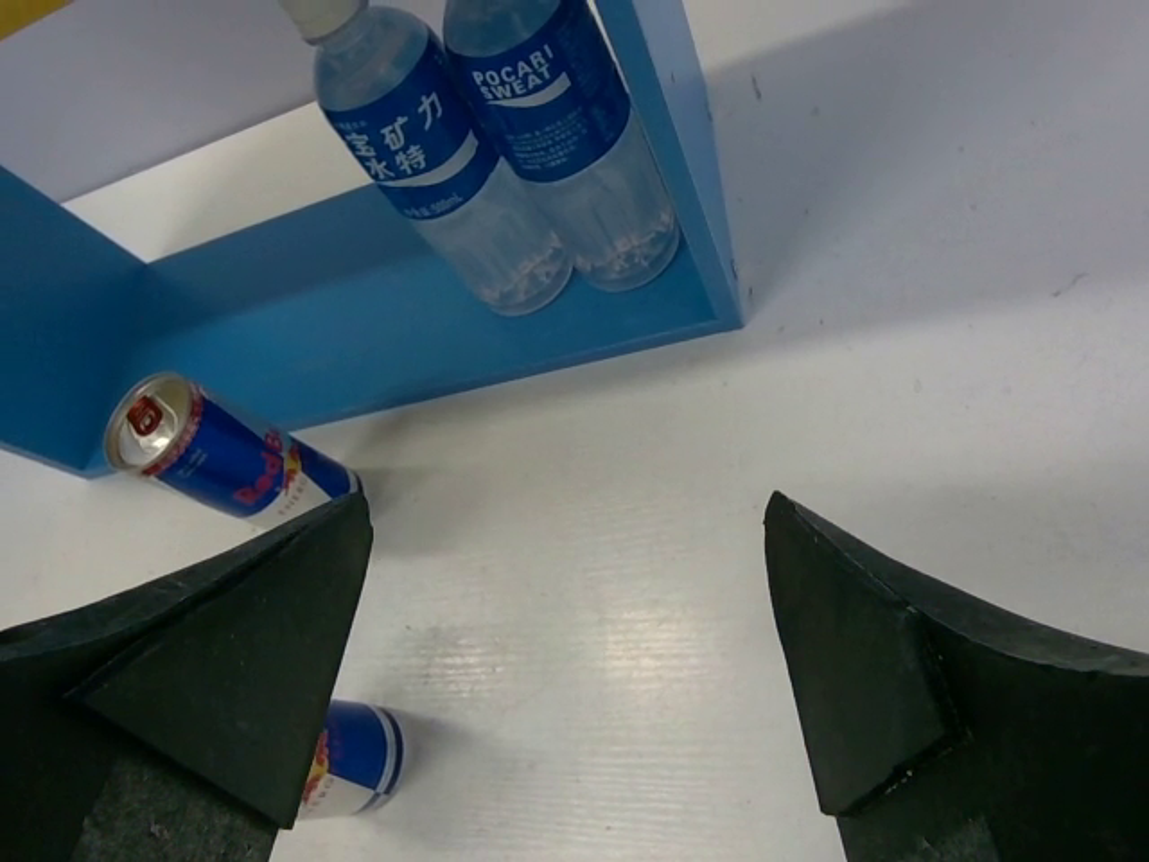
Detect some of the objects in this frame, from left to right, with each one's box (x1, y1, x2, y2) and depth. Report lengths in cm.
- blue shelf box: [0, 0, 743, 476], 50.3 cm
- blue Red Bull can: [104, 374, 359, 528], 31.9 cm
- Pocari Sweat plastic bottle: [280, 0, 571, 314], 29.3 cm
- blue Red Bull can: [298, 700, 406, 819], 32.4 cm
- Pocari Sweat plastic bottle: [443, 0, 679, 291], 28.4 cm

